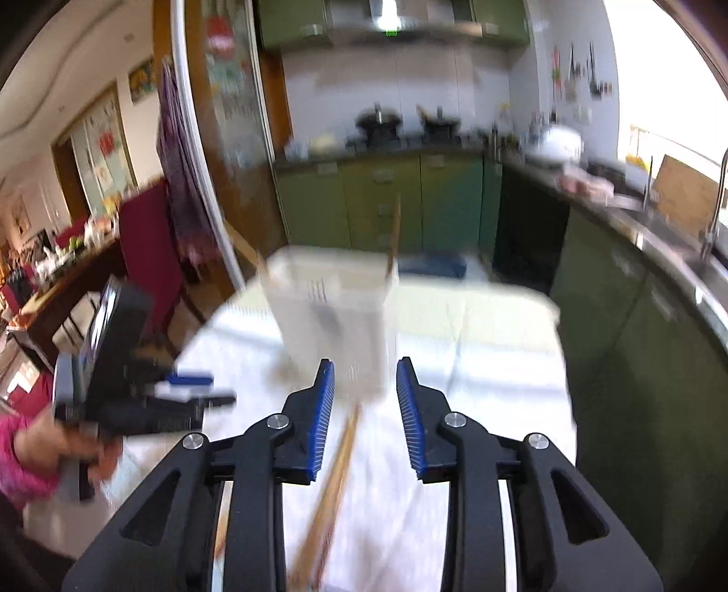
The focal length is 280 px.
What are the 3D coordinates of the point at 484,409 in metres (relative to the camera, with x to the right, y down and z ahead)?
(0.146, 0.130, 0.295)

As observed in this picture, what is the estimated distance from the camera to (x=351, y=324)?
25.5 cm

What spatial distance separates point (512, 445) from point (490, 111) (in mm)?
2374

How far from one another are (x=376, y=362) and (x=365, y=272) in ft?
0.30

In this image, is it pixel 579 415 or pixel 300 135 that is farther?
pixel 300 135

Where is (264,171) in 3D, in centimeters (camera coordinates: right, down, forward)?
(-57.4, -76.3, 146.1)

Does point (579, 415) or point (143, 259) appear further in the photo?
point (143, 259)

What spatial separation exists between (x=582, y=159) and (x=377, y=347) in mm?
1532

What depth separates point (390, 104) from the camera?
1680 millimetres

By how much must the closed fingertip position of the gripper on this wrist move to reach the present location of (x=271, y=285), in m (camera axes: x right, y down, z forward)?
(-0.091, -0.052, 0.141)

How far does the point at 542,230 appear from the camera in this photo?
947 mm

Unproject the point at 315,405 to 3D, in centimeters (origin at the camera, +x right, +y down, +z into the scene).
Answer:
(-1.5, 3.5, 8.8)

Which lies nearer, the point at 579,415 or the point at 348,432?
the point at 348,432

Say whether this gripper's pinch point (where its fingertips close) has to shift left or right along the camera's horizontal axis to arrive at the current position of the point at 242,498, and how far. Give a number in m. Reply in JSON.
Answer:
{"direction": "left", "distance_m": 0.029}

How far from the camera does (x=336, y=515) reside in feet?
0.72

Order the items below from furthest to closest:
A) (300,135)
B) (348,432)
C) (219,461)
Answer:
1. (300,135)
2. (348,432)
3. (219,461)

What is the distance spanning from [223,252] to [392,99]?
5.302 ft

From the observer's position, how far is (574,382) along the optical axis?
0.76 m

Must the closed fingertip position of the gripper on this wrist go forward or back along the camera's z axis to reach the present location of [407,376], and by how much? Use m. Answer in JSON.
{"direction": "back", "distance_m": 0.024}

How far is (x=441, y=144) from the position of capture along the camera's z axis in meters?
1.49

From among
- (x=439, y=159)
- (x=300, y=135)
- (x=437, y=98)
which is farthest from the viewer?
(x=300, y=135)

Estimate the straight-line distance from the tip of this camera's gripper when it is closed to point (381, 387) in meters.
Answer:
0.19

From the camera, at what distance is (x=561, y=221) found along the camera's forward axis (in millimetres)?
792

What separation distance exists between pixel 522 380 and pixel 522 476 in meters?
0.31

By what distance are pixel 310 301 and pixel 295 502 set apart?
0.21 m

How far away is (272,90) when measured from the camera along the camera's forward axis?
1421 millimetres

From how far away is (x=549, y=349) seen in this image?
1.134ft
